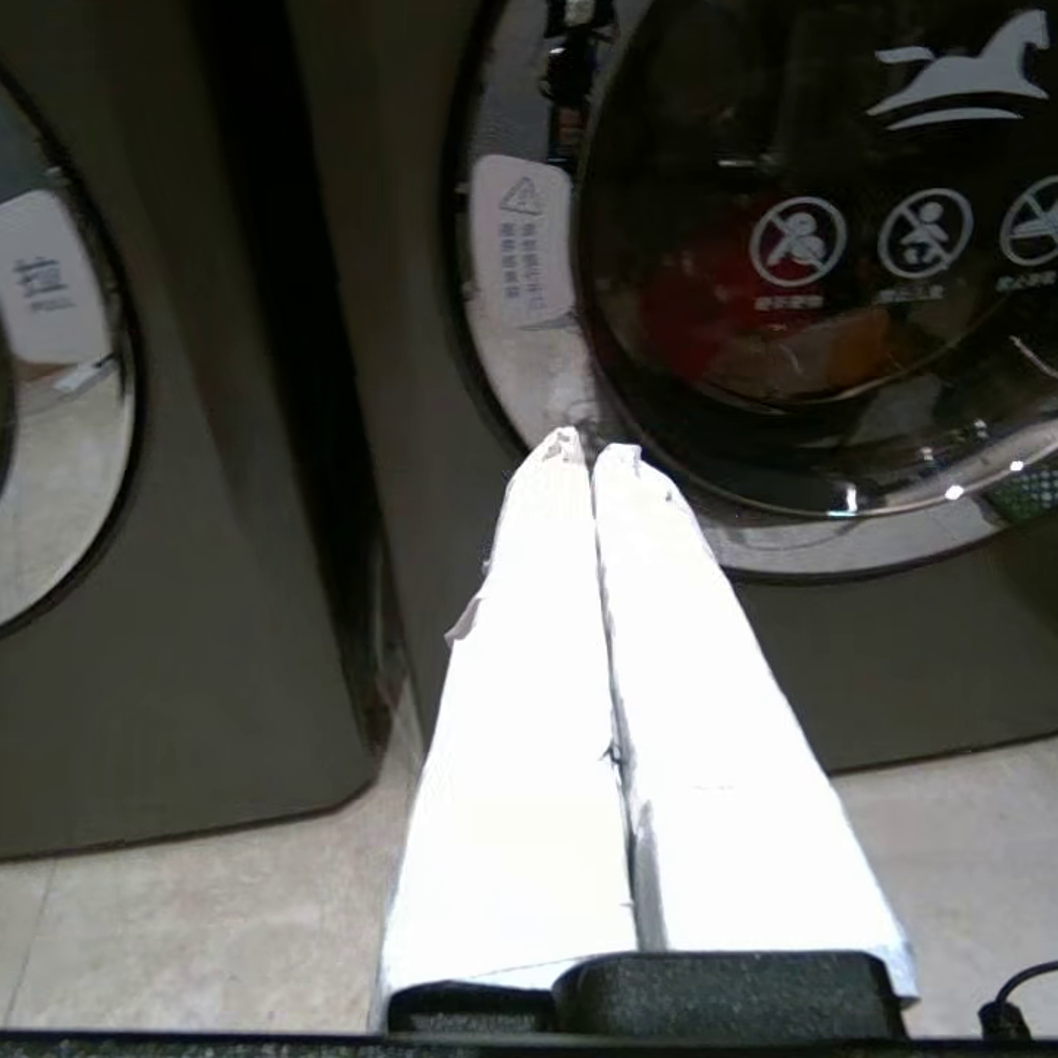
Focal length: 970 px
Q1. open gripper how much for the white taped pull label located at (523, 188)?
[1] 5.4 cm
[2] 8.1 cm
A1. 1

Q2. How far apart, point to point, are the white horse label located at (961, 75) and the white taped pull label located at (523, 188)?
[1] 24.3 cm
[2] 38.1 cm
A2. 1

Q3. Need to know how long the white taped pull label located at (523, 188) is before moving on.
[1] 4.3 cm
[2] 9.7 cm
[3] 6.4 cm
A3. 2

